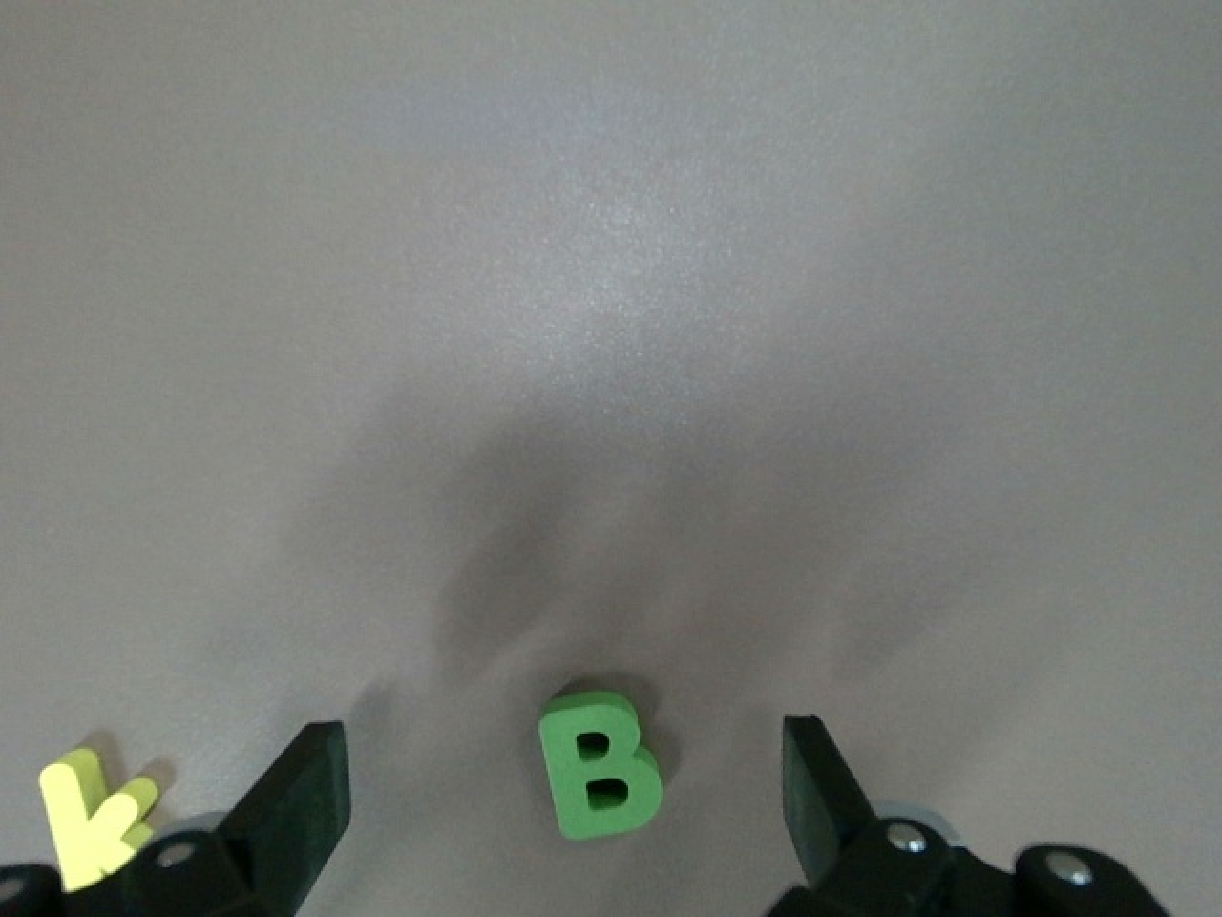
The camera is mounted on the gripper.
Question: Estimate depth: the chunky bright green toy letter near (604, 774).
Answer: I'd say 16.5cm.

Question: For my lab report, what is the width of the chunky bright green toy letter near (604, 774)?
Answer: Close to 2.3cm.

